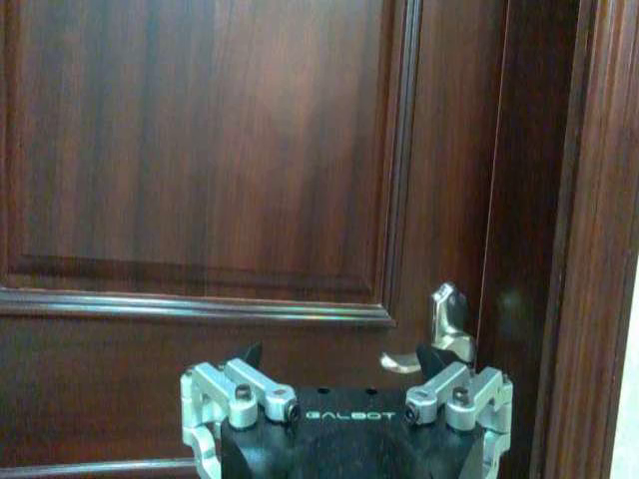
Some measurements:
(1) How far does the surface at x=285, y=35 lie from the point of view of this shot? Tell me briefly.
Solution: The range from the camera to the surface at x=285, y=35 is 35.5 cm.
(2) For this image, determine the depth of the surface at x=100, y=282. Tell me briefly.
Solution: The surface at x=100, y=282 lies at roughly 33.7 cm from the camera.
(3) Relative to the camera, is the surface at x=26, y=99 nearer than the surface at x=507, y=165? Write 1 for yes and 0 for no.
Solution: 1
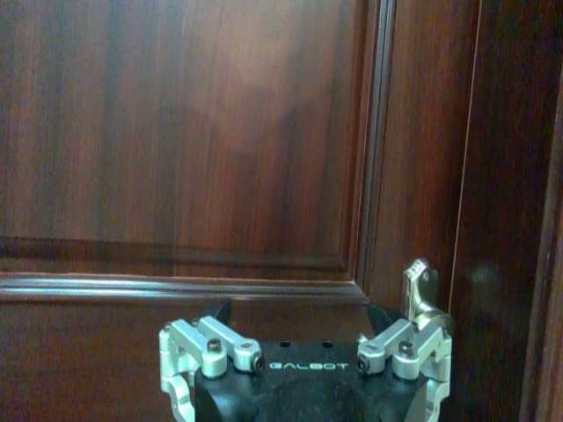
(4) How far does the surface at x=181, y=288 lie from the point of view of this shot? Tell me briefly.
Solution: The range from the camera to the surface at x=181, y=288 is 30.2 cm.
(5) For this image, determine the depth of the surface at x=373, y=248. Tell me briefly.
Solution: The surface at x=373, y=248 lies at roughly 34.8 cm from the camera.
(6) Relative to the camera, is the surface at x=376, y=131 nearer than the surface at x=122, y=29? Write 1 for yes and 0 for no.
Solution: 0
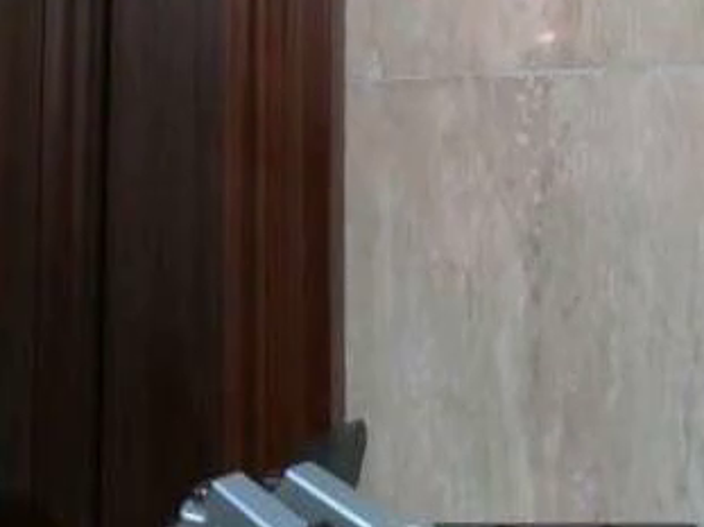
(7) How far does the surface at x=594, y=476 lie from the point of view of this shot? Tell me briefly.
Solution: The range from the camera to the surface at x=594, y=476 is 31.1 cm.
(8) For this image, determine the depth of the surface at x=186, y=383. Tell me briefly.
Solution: The surface at x=186, y=383 lies at roughly 47.9 cm from the camera.
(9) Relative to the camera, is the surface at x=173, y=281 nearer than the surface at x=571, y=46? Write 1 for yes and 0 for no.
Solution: 0
